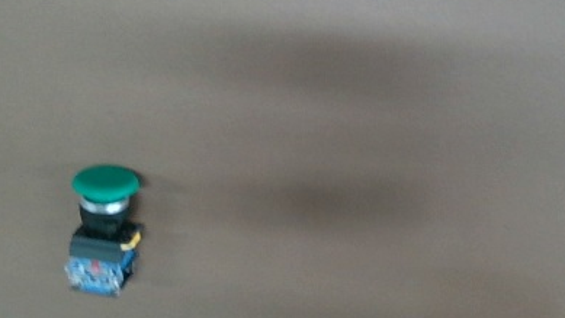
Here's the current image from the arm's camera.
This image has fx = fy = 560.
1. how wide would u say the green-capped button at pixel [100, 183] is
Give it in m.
0.038 m
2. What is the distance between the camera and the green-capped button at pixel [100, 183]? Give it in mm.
342 mm
